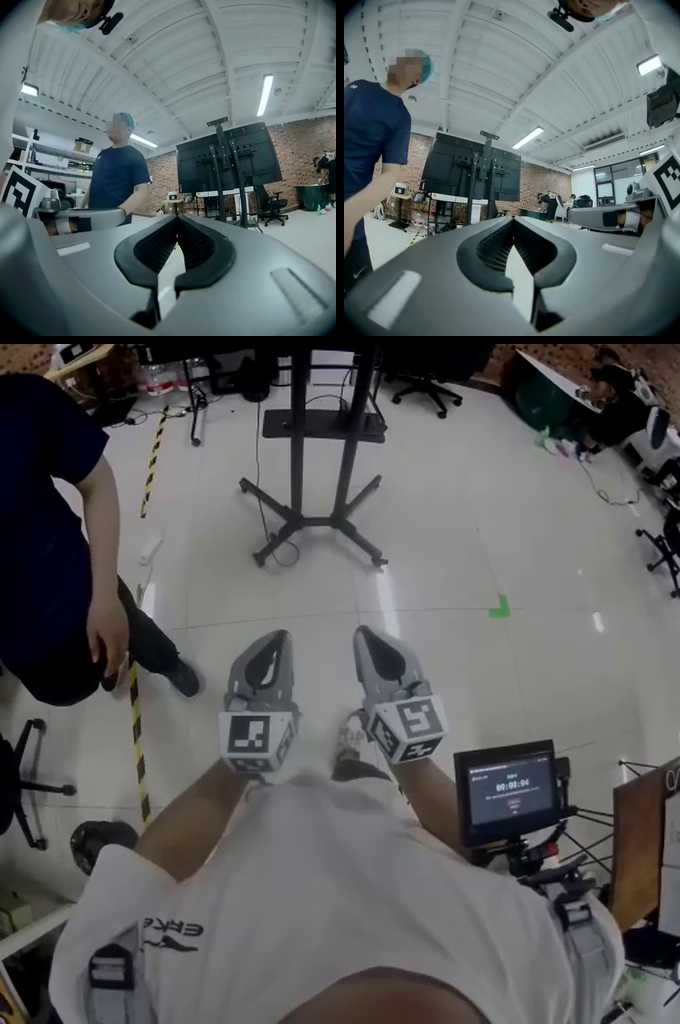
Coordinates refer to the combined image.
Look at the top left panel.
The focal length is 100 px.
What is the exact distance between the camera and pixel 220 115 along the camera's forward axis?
2.304 meters

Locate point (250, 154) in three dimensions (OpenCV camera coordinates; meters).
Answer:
(0.847, -0.138, 0.812)

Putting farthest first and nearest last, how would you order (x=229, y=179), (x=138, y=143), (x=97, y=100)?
(x=138, y=143) > (x=97, y=100) > (x=229, y=179)

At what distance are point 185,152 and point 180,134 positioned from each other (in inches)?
84.11

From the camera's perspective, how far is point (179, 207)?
119.98 inches

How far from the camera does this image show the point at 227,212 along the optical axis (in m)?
2.191

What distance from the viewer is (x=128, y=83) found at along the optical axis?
4.160ft

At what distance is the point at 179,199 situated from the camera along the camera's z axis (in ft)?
8.884

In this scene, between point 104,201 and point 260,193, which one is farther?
point 260,193

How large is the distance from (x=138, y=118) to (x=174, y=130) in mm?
1111

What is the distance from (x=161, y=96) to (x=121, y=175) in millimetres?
1912

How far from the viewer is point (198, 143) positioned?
1.197m

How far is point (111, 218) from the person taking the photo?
0.126 metres

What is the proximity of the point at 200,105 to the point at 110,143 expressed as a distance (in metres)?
2.809

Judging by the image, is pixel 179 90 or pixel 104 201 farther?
pixel 179 90

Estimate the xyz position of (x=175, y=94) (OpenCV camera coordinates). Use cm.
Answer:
(11.6, -148.7, 173.3)

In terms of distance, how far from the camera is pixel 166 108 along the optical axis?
205.5 cm
